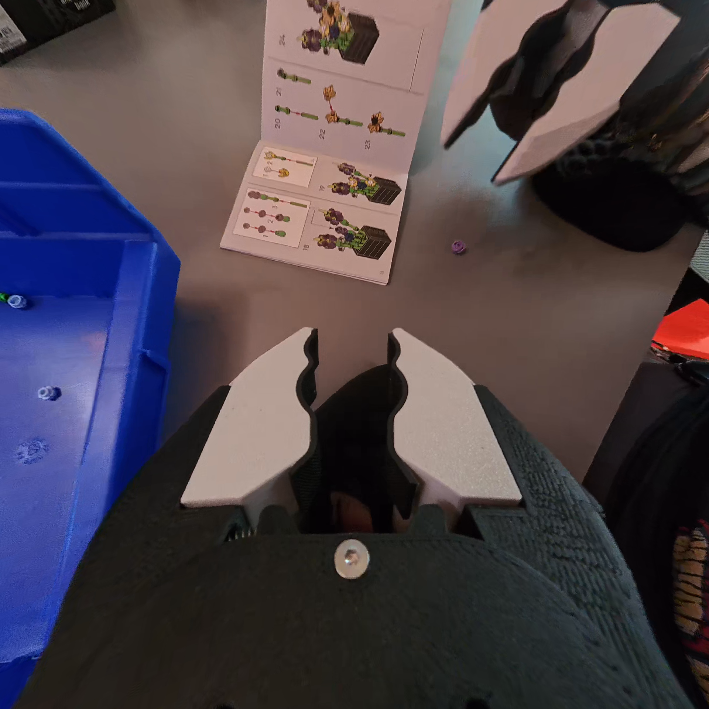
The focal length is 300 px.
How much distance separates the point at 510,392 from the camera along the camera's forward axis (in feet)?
0.640

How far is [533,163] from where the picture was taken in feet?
0.458

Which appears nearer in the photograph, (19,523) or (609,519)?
(19,523)

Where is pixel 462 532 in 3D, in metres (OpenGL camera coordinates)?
(0.023, -0.039, -0.065)

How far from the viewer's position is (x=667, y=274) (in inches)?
9.24

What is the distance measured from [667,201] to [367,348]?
26.9 centimetres

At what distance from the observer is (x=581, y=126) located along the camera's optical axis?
0.133 meters

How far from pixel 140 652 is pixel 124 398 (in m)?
0.112

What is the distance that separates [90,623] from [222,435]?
3.7 cm

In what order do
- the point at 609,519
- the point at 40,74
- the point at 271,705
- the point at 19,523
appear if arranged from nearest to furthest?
the point at 271,705, the point at 19,523, the point at 609,519, the point at 40,74

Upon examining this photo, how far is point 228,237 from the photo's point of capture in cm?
21.0

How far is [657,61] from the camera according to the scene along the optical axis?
12.8cm

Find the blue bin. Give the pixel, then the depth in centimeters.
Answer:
(126,291), 14.0 centimeters

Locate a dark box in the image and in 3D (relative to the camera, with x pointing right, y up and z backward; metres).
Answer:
[38, 19], at (-0.253, 0.268, -0.238)

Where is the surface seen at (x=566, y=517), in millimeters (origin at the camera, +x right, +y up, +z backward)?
(42, -32, -59)

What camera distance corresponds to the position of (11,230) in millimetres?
138

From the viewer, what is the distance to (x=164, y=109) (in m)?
0.240

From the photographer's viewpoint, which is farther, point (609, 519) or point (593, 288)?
point (593, 288)

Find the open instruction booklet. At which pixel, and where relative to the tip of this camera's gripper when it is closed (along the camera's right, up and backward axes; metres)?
(330, 153), offset (-0.019, 0.149, -0.092)

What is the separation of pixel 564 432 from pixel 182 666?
21.8cm

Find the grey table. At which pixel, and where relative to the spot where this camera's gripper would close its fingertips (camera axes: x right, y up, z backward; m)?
[499, 326], offset (0.102, 0.010, -0.065)
